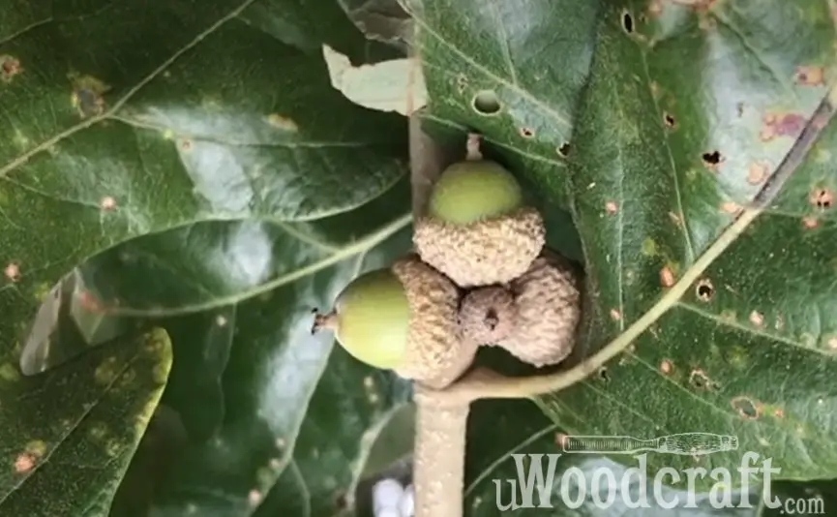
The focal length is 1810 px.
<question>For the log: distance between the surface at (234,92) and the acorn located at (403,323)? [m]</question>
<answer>0.038 metres</answer>
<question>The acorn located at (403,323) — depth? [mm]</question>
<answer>233 millimetres</answer>
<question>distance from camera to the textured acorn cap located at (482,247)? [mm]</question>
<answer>230 millimetres</answer>
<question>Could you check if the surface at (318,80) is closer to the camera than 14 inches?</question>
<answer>yep</answer>
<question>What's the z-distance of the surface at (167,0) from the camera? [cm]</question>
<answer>23.5 centimetres</answer>
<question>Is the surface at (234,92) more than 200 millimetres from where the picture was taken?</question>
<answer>yep</answer>
